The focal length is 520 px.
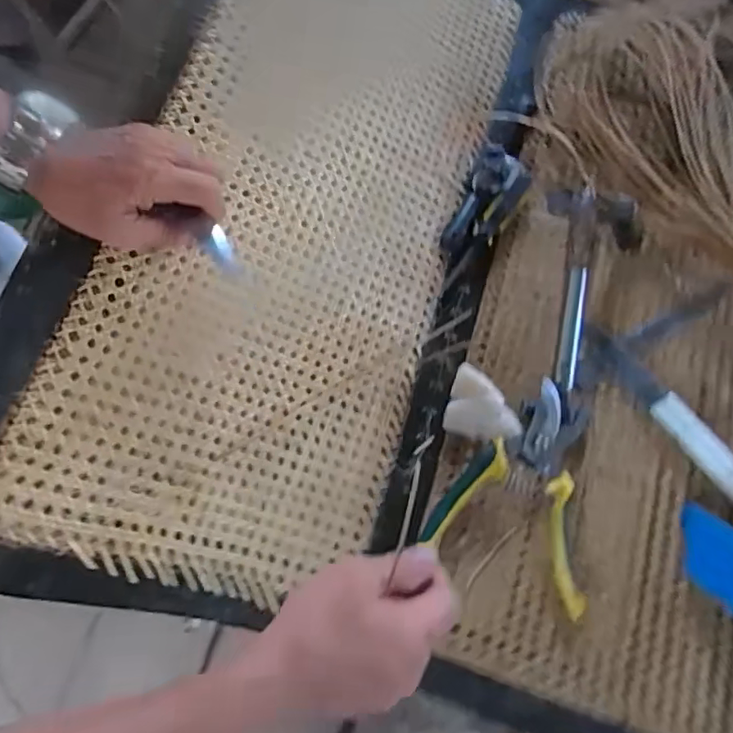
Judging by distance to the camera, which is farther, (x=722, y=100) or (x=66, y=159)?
(x=722, y=100)

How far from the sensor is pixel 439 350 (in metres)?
0.514

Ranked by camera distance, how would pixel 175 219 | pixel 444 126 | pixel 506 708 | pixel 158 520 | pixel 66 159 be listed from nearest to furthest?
1. pixel 66 159
2. pixel 175 219
3. pixel 158 520
4. pixel 506 708
5. pixel 444 126

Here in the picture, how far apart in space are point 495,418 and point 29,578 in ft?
1.253

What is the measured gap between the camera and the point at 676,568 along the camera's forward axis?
50.0 centimetres

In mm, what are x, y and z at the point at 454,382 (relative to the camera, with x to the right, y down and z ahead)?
(79, 10, 497)

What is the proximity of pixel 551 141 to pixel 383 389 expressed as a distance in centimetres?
32.8

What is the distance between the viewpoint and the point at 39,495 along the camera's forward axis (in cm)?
35.7

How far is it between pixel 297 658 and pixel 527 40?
2.160 feet

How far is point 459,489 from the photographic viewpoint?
48.1 centimetres

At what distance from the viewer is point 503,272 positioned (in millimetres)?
528

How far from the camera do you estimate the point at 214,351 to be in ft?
1.374

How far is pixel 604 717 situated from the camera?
0.478 m

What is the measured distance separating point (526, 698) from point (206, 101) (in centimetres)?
55.8

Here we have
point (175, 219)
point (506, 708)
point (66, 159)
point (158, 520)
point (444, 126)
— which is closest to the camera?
point (66, 159)

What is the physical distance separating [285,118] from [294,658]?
1.331 ft

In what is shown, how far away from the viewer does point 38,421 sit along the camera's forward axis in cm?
35.5

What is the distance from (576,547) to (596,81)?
48.6cm

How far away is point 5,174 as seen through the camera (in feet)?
1.029

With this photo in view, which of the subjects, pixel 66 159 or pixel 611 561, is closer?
pixel 66 159

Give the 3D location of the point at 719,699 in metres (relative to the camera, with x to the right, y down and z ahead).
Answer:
(0.275, 0.254, 0.481)

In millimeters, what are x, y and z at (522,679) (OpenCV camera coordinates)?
(123, 246, 478)

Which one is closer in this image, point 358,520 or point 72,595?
point 72,595
